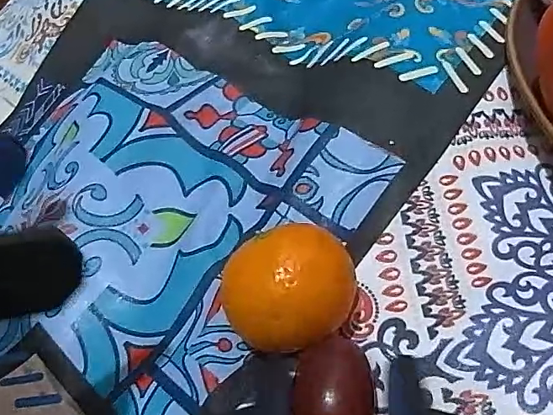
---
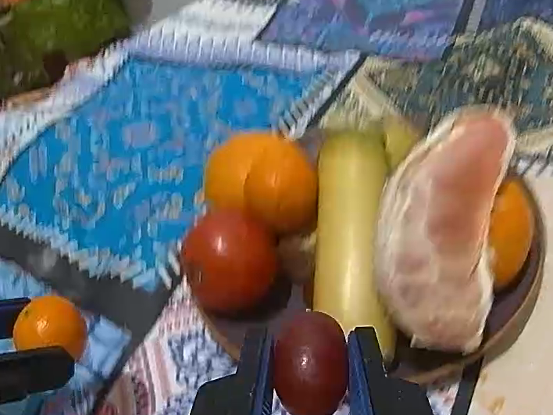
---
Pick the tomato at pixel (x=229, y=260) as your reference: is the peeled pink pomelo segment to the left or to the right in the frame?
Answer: right
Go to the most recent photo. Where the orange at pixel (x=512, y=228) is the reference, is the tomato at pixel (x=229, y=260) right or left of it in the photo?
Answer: left
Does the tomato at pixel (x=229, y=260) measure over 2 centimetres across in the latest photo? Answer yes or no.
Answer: yes
